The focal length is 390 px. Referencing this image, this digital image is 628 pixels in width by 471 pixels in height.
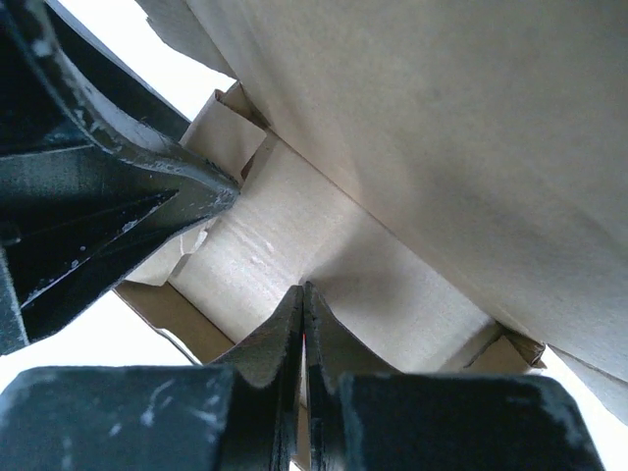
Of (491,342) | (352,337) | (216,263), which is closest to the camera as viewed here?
(352,337)

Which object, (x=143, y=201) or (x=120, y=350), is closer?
(x=143, y=201)

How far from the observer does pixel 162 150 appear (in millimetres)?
88

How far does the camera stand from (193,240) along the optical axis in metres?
0.16

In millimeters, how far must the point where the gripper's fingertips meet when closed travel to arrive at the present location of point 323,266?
13

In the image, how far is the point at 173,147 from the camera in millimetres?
97

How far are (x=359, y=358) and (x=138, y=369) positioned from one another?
54mm

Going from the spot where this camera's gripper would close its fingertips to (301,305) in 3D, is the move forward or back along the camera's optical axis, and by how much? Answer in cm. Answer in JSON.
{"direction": "back", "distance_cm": 2.9}

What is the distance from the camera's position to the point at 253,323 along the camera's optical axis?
0.539 feet

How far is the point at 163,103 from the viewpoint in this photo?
12.5 centimetres

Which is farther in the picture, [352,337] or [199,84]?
[199,84]

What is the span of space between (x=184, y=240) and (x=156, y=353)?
0.06 metres

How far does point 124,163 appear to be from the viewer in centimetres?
8.5

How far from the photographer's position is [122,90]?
110 millimetres

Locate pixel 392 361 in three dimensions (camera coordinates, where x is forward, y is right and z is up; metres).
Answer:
(0.153, 0.032, -0.049)

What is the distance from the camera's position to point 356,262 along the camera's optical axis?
0.15m

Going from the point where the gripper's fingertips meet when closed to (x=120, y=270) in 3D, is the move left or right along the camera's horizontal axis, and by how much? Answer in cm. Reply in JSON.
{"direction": "left", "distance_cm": 5.3}

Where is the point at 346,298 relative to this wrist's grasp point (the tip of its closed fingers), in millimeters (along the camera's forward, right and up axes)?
(4, 17, -4)

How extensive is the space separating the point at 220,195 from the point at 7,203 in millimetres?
72

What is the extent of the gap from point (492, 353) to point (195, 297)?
0.12 m

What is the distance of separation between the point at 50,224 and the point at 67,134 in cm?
3.2

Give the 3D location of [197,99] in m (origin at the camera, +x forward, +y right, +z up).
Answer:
(0.156, -0.047, 0.057)

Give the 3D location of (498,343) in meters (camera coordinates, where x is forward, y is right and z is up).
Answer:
(0.138, 0.067, -0.038)

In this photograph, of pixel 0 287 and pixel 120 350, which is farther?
pixel 120 350

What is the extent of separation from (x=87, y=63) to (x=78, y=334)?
0.14 metres

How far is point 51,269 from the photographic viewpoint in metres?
0.09

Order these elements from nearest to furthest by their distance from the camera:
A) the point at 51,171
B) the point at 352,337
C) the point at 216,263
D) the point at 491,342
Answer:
the point at 51,171
the point at 352,337
the point at 491,342
the point at 216,263
